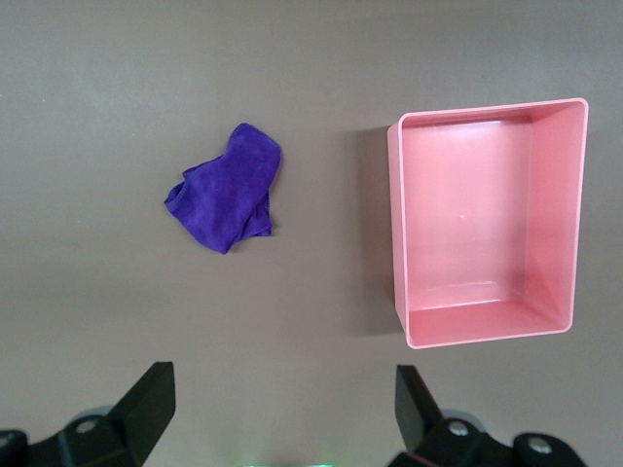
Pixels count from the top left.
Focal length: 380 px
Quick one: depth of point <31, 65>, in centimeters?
51.7 cm

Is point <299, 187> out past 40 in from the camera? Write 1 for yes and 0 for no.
0

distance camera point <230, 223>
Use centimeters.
54.8 cm

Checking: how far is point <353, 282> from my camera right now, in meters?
0.612 m

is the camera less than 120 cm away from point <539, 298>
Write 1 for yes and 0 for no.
1

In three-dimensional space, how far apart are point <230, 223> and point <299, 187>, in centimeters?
11.7 cm

